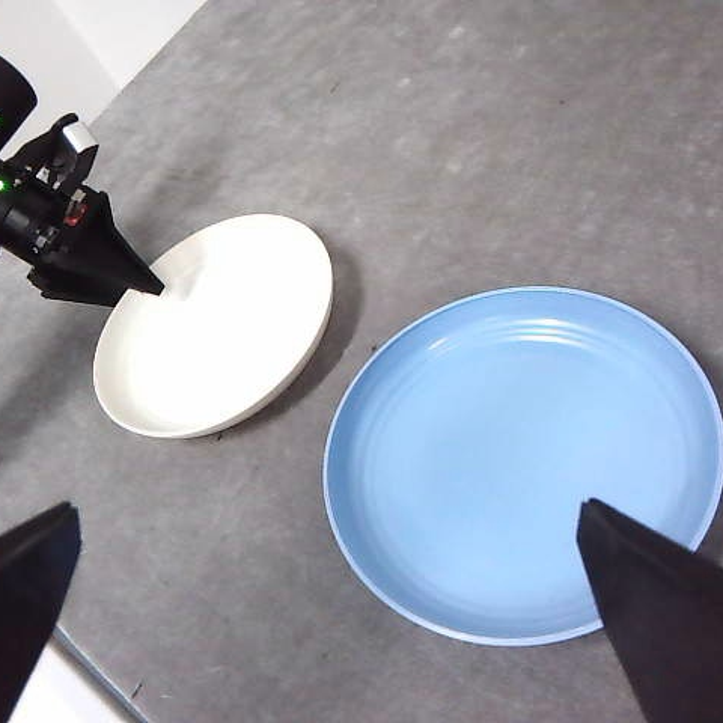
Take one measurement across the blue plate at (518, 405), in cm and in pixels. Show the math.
True size ~ 19.5 cm
Opposite edges: (369, 587), (672, 336)
Size in the image = sqrt((672 - 369)**2 + (587 - 336)**2) = 393 px
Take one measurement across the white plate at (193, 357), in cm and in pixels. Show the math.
True size ~ 19.5 cm
Opposite edges: (120, 424), (312, 232)
Size in the image = sqrt((312 - 120)**2 + (424 - 232)**2) = 272 px
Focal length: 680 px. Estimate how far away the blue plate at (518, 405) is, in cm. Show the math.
Distance = focal length * true size / size in the image = 680 * 19.5 / 393 = 33.7 cm
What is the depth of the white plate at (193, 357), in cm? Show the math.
Distance = focal length * true size / size in the image = 680 * 19.5 / 272 = 48.8 cm
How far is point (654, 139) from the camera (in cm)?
45.0
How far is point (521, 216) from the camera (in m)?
0.46
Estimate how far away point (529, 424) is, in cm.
36.7
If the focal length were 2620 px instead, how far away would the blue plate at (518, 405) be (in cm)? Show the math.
Distance = focal length * true size / size in the image = 2620 * 19.5 / 393 = 130.0 cm
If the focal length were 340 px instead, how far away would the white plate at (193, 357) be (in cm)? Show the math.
Distance = focal length * true size / size in the image = 340 * 19.5 / 272 = 24.4 cm
